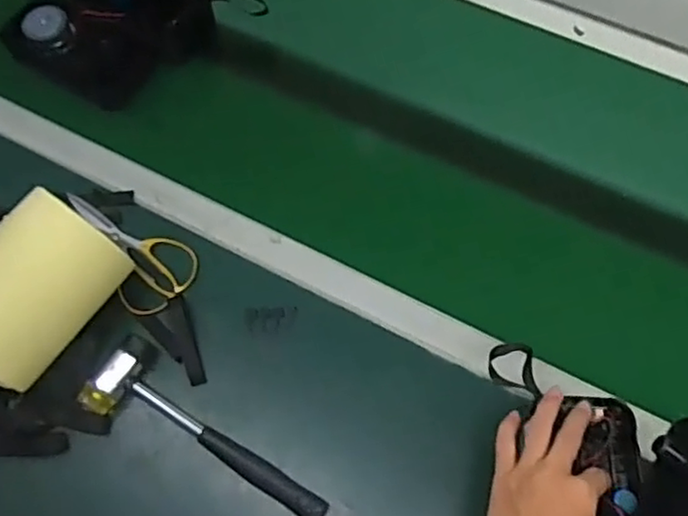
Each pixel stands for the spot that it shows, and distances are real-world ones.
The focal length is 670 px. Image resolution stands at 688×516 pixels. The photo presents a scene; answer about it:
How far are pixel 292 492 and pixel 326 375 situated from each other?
0.11 m

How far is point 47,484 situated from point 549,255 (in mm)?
534

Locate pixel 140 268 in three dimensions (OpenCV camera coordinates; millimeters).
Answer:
(-212, 11, 699)

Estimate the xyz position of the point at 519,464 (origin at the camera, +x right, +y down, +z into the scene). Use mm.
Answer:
(140, 163, 540)

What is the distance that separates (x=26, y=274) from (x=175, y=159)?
0.23 meters

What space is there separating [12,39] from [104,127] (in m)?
0.15

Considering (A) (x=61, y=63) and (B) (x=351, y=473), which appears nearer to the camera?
(B) (x=351, y=473)

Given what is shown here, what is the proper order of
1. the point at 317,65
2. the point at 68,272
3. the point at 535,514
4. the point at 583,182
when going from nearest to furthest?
the point at 535,514 → the point at 68,272 → the point at 583,182 → the point at 317,65

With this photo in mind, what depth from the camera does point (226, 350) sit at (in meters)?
0.68

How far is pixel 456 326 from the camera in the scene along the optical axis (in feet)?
2.22

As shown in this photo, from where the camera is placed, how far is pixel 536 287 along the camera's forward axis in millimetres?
679

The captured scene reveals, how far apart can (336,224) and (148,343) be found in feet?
0.76

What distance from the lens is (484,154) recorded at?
0.74 m

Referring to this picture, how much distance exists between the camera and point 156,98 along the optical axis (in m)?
0.81

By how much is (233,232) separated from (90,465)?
0.878 ft

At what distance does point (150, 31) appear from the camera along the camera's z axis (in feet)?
2.66

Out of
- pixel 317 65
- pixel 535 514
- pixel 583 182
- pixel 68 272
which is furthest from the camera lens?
pixel 317 65

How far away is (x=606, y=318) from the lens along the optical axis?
0.66 m

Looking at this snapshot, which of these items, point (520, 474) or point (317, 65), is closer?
point (520, 474)

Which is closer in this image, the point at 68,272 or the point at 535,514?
the point at 535,514

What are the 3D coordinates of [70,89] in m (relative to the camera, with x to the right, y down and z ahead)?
(-0.331, -0.204, 0.798)

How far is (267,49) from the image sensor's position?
0.81 metres

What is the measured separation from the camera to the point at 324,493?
63.2 cm
